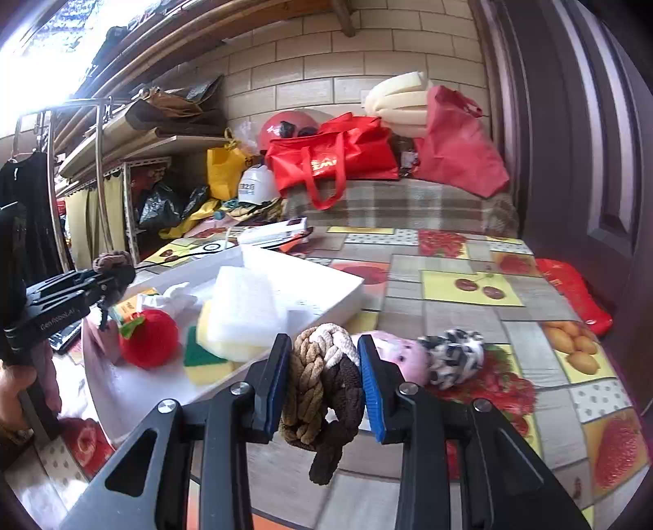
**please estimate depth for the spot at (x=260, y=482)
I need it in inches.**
The camera is separated from the spot at (x=260, y=482) by 4.7 inches.

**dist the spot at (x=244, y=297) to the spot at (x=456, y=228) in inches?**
The distance from the spot at (x=244, y=297) to the spot at (x=456, y=228) is 24.8 inches.

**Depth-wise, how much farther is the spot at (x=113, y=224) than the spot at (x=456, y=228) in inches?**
Along the optical axis, the spot at (x=113, y=224) is offset behind the spot at (x=456, y=228) by 9.2 inches.

